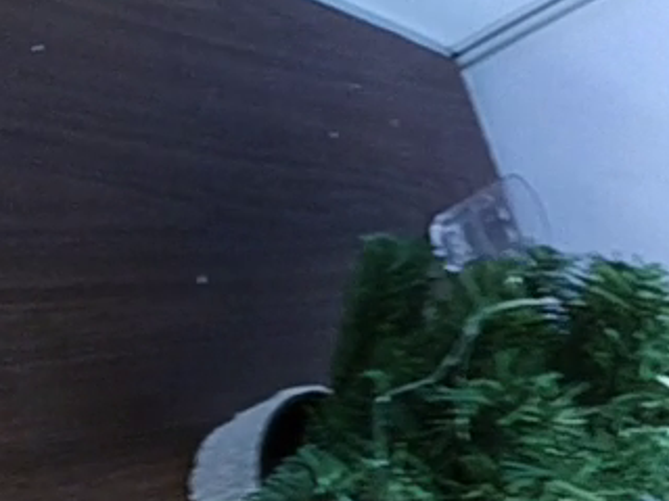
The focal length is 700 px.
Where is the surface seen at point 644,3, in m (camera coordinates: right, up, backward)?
(0.389, 0.320, -0.798)

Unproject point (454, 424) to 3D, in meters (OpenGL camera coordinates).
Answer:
(0.040, -0.058, -0.228)

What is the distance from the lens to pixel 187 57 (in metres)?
0.501

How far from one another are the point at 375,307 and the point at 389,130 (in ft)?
1.351

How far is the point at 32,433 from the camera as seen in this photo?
1.028ft

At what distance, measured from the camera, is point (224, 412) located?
1.341ft

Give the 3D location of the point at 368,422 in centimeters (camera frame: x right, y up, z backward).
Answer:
(1.3, -6.7, -26.9)

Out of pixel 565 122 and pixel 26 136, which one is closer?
pixel 26 136

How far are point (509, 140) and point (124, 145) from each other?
61.8 centimetres

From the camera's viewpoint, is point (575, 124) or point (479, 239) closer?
point (479, 239)

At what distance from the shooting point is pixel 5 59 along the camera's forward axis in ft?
1.231

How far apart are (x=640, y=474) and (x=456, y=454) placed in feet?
0.222

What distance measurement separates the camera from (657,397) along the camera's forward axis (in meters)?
0.222

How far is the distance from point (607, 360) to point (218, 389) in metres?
0.246

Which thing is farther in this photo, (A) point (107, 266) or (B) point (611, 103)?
(B) point (611, 103)

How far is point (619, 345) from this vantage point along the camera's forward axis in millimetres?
237

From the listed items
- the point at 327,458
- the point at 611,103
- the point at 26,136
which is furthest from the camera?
the point at 611,103

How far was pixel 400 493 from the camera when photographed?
0.224 meters

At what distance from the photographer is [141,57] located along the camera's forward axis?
46.5cm

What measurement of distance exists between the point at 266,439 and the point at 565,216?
634 millimetres

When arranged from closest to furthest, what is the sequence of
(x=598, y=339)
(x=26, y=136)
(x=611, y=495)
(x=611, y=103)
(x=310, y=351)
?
1. (x=611, y=495)
2. (x=598, y=339)
3. (x=26, y=136)
4. (x=310, y=351)
5. (x=611, y=103)

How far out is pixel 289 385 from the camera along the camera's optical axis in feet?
1.502

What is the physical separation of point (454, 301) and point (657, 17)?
707 millimetres
